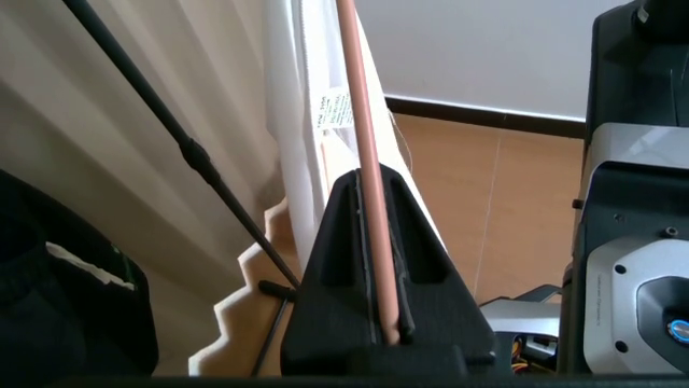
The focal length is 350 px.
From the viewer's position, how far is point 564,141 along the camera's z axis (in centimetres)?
141.3

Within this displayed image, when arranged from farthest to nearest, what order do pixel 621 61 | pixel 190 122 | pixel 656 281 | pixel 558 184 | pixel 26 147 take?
pixel 558 184, pixel 190 122, pixel 26 147, pixel 621 61, pixel 656 281

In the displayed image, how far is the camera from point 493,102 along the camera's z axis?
56.12 inches

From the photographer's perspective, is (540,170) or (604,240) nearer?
(604,240)

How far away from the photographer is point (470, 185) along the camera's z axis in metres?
1.39

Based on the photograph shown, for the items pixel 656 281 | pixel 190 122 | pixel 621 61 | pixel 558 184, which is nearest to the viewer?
pixel 656 281

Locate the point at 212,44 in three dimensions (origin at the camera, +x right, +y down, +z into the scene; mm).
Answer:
(-308, -361, 839)

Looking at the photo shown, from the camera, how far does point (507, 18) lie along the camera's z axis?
44.82 inches

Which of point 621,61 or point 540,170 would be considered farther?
point 540,170

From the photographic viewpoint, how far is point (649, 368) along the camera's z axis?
9.91 inches

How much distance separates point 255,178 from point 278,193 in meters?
0.18

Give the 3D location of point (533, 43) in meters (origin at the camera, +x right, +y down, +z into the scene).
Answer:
(0.655, -0.513, 1.178)

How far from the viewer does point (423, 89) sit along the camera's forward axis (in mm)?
1499

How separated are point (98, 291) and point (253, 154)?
0.72 m

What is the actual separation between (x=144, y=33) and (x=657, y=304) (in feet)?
2.85

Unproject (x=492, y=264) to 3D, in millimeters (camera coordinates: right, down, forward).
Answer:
(524, 241, 1203)

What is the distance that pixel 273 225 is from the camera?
52.83 inches

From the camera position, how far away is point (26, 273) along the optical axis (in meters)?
0.31

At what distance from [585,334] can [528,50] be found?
1190mm

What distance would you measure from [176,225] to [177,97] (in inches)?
13.39

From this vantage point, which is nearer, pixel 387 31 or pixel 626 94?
pixel 626 94

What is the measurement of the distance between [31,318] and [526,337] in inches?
38.48

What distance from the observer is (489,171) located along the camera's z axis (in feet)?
4.62
